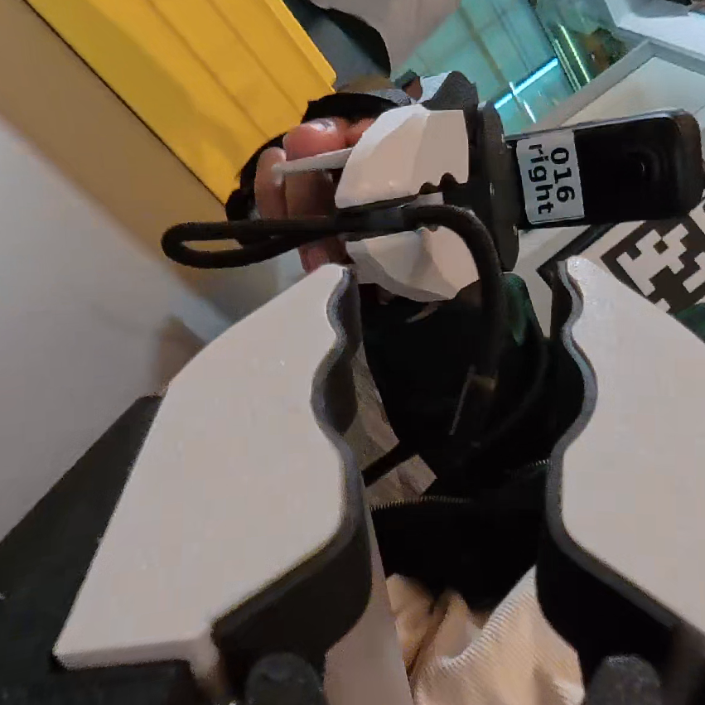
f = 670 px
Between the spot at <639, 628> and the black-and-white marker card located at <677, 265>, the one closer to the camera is the spot at <639, 628>.
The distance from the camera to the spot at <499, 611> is 329 millimetres.
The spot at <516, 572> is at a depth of 364 millimetres.
